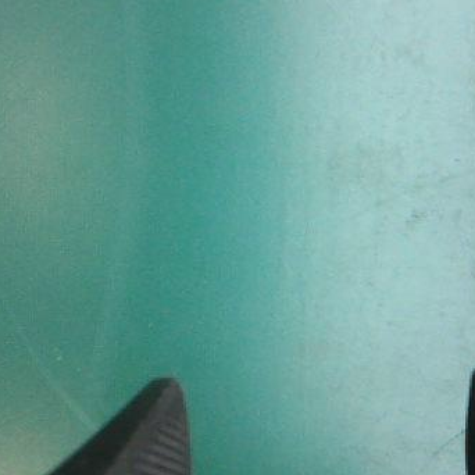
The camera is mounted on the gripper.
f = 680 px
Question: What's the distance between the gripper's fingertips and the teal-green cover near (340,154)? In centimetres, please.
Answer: roughly 20.1 centimetres

